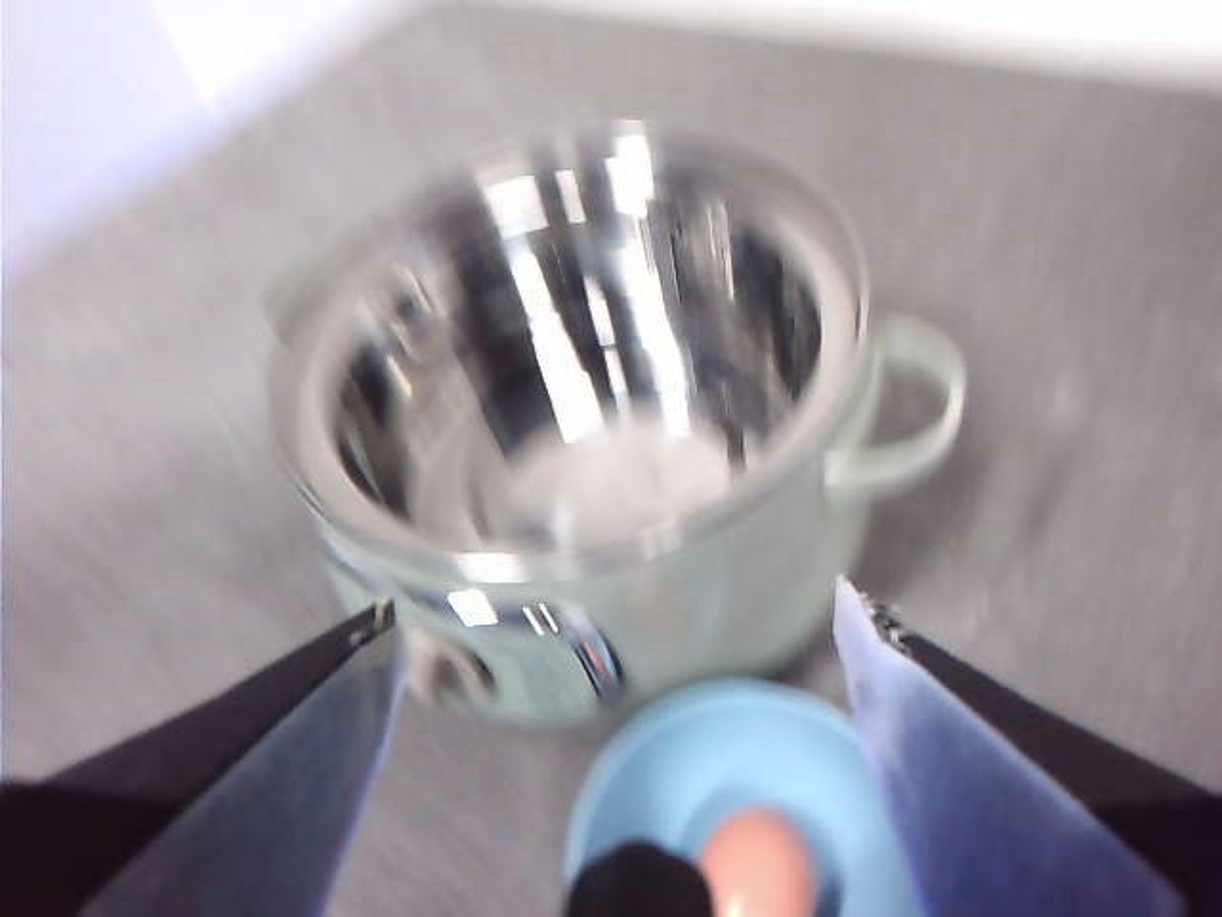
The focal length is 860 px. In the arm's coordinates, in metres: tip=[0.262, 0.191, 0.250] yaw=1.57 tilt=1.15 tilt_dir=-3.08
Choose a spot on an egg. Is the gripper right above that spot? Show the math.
Egg: at (762, 862)
Going straight down, the gripper lands: below the image
Error right in the image ≈ 0.023 m
Error up in the image ≈ 0.034 m
Image right, in the arm's axes = (cos(yaw), sin(yaw)) = (cos(1.57), sin(1.57)) = (0.001, 1.000)
Image up, in the arm's axes = (-sin(yaw), cos(yaw)) = (-1.000, 0.001)
Move = error right · image right + error up · image up = 0.023 · (0.001, 1.000) + 0.034 · (-1.000, 0.001) = (-0.034, 0.023) m
Target = tip + move = (0.262, 0.191) + (-0.034, 0.023) = (0.228, 0.214) m
Distance to move = √((-0.034)² + 0.023²) = 0.041 m
Lined up (within 0.02 m)? 0.041 ≥ 0.02, so no
